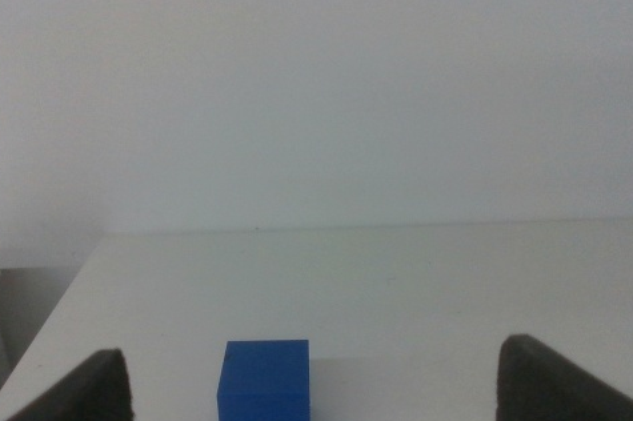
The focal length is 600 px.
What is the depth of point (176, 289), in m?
0.54
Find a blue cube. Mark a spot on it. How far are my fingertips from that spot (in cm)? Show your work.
Where the fingertips would meet: pixel (319, 388), depth ≈ 11.9 cm
Blue cube: pixel (267, 401), depth ≈ 32.0 cm
Ahead = object depth − fingertip depth = 32.0 − 11.9 = 20.1 cm
Right of the fingertips ≈ -2.1 cm
Down from the fingertips ≈ 5.9 cm
Total distance = √(ahead² + right² + down²) = √(20.1² + (-2.1)² + 5.9²) = 21.1 cm
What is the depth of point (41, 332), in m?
0.49
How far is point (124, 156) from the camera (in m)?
0.61
